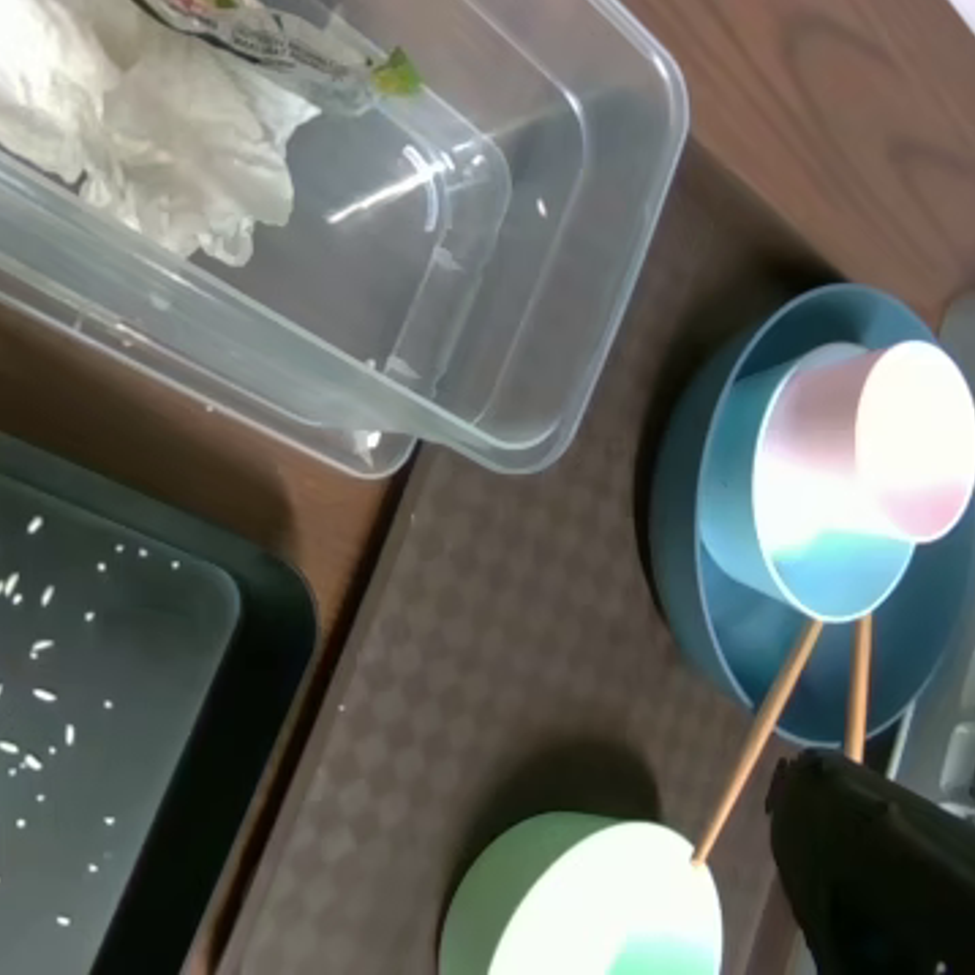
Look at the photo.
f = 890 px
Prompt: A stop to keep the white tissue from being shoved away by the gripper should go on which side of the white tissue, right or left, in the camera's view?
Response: left

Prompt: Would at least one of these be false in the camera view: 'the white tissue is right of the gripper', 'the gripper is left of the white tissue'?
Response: yes

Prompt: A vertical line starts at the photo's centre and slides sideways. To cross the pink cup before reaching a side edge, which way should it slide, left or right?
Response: right

